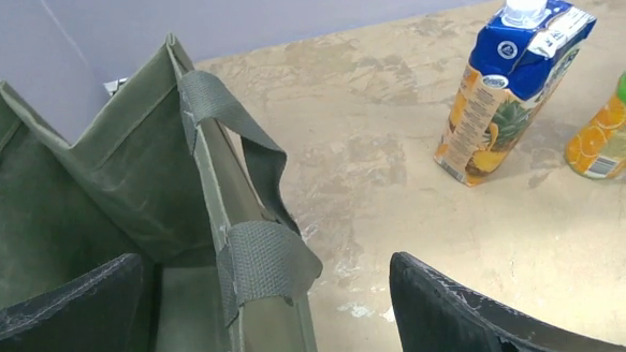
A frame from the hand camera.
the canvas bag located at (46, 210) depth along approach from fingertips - 142 mm
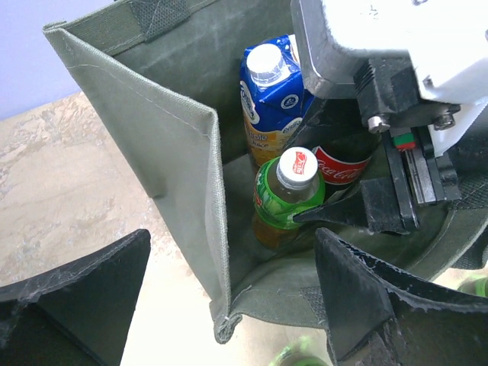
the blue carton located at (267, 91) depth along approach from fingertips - 135 mm
